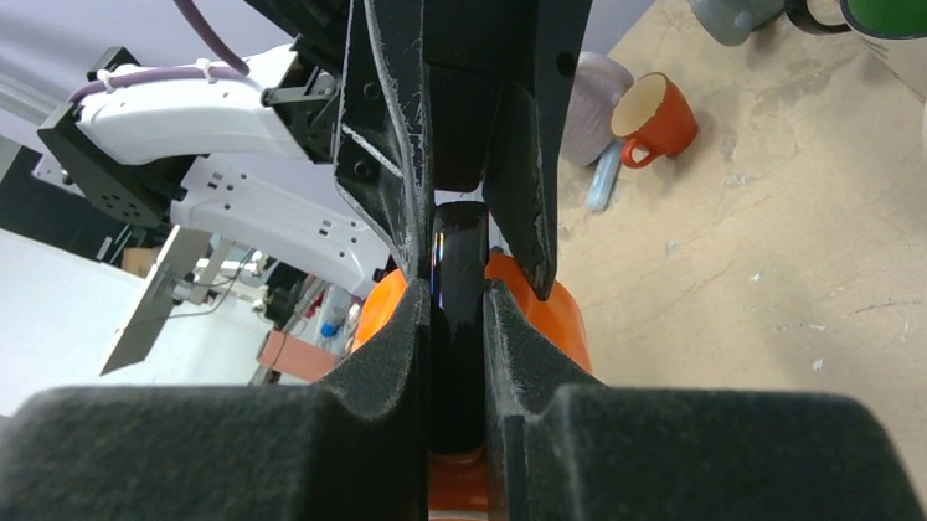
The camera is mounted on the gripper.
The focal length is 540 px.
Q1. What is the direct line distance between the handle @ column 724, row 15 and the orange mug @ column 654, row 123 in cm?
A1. 10.1 cm

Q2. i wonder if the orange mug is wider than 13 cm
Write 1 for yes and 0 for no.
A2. 0

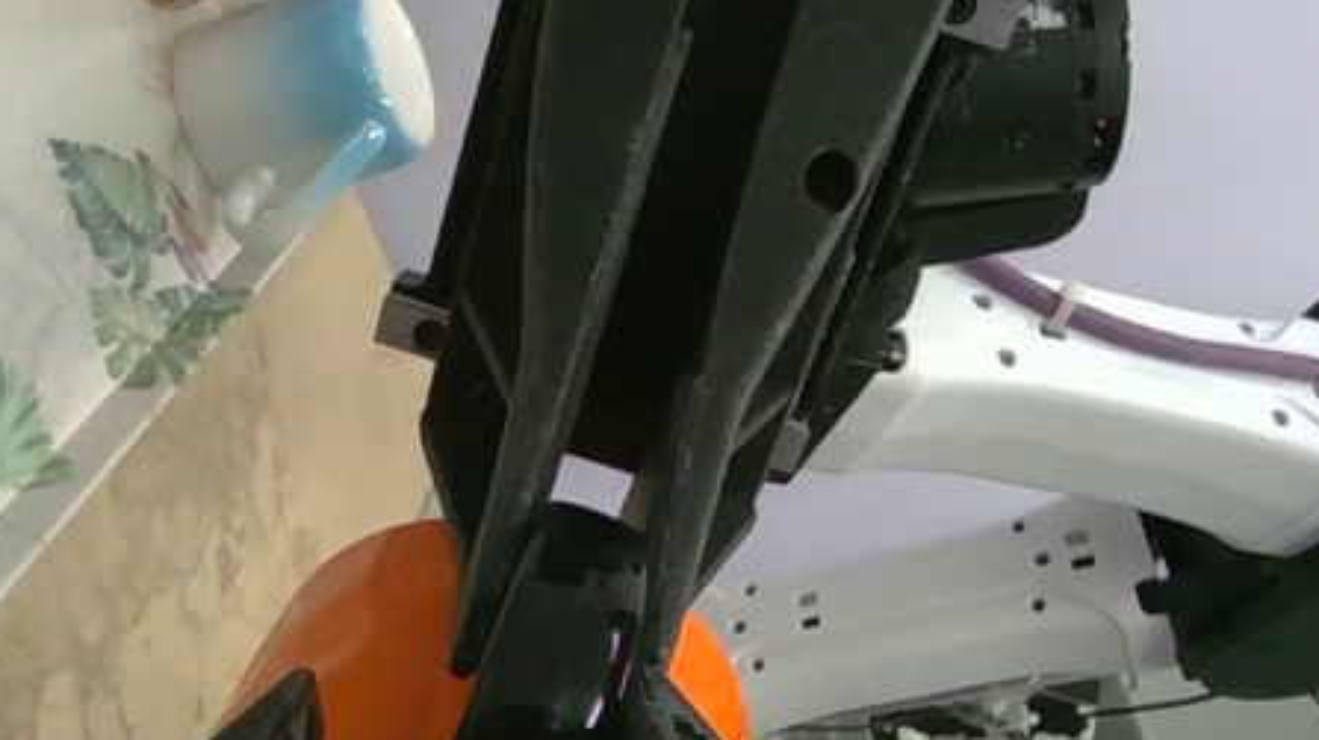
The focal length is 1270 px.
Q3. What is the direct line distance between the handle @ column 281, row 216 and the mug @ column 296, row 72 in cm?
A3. 6.0 cm

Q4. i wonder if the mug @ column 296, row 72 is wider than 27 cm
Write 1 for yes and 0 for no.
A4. 0

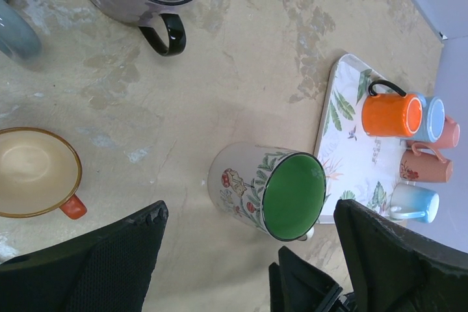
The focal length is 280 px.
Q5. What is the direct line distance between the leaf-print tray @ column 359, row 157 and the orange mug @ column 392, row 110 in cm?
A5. 11.3 cm

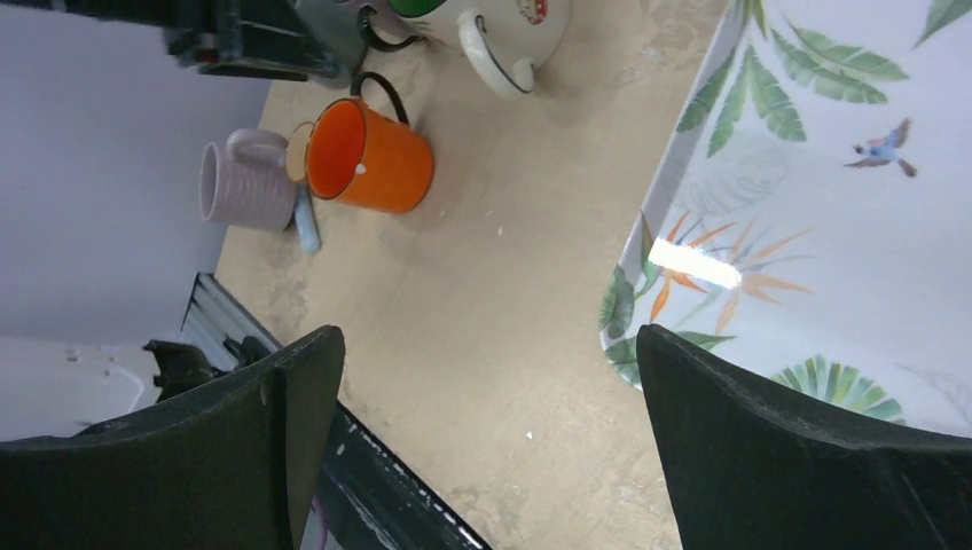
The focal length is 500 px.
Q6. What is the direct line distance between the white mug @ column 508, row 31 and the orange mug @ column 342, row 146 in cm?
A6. 19.9 cm

